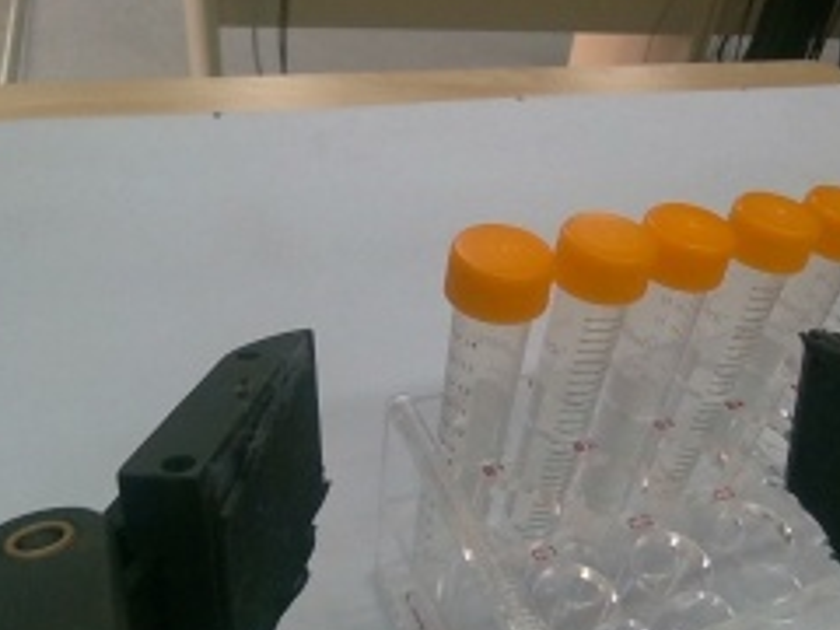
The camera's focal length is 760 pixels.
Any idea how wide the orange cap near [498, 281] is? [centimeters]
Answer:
Around 2.0 cm.
